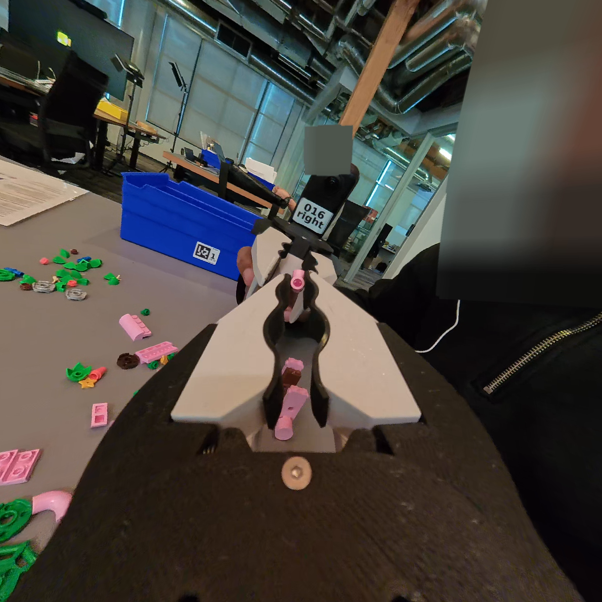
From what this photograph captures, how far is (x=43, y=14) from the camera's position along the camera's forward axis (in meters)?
3.878

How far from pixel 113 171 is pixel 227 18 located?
3637 mm

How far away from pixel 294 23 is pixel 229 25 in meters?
2.124

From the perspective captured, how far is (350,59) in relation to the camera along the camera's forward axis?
3.204 meters

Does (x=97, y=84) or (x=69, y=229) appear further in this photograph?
(x=97, y=84)

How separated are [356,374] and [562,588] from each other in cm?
5.0

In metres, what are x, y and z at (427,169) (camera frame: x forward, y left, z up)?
(4.529, -2.263, 2.364)

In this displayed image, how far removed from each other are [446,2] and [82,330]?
9.851 ft

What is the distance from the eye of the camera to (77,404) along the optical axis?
0.176 metres

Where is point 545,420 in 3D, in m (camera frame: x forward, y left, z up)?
(0.194, -0.187, -0.092)

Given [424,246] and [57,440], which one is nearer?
[57,440]

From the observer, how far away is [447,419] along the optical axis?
6.4 centimetres

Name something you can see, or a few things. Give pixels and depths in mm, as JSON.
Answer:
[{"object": "slim pink-and-brown lego stem", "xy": [296, 284], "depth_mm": 139}]

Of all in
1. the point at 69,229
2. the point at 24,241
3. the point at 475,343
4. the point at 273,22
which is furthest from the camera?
the point at 273,22

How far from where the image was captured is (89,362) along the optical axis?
206 mm

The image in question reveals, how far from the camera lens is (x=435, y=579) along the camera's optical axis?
3.8cm

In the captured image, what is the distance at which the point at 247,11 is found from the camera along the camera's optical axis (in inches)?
148.89

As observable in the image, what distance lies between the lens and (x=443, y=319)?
12.08 inches
